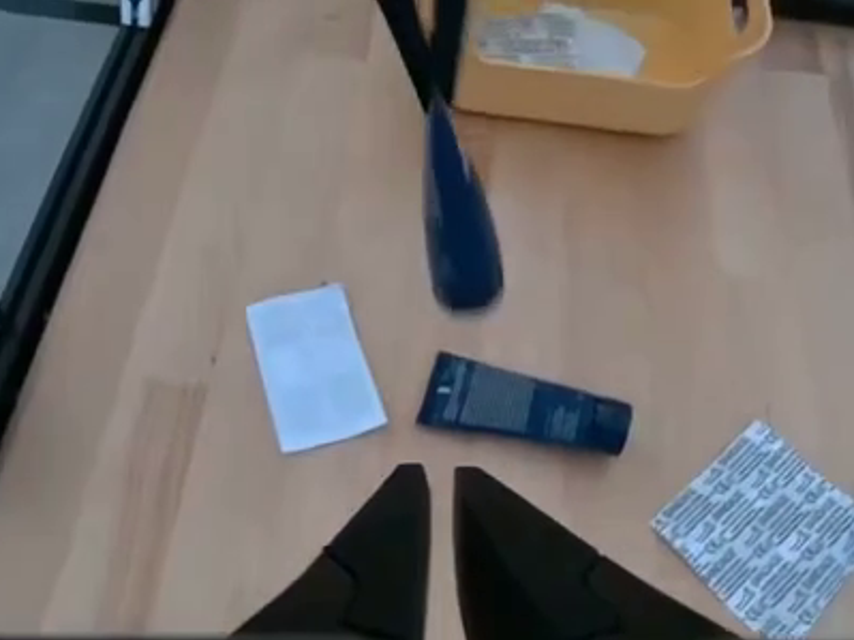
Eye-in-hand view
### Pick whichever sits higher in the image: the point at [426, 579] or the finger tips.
the finger tips

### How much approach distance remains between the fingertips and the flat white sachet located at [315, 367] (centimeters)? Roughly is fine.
26 cm

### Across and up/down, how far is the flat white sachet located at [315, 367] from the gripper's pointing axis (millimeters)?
left 46 mm, down 68 mm

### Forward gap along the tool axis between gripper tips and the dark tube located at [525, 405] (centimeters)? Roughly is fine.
23 cm

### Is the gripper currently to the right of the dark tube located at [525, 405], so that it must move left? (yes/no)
no

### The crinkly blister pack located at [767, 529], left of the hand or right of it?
right

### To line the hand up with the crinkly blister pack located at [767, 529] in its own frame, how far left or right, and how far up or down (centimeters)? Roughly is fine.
right 18 cm, down 14 cm

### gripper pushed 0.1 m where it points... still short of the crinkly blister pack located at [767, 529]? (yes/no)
yes

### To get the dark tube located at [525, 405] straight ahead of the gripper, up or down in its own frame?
down

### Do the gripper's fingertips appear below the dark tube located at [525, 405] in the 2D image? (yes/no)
yes

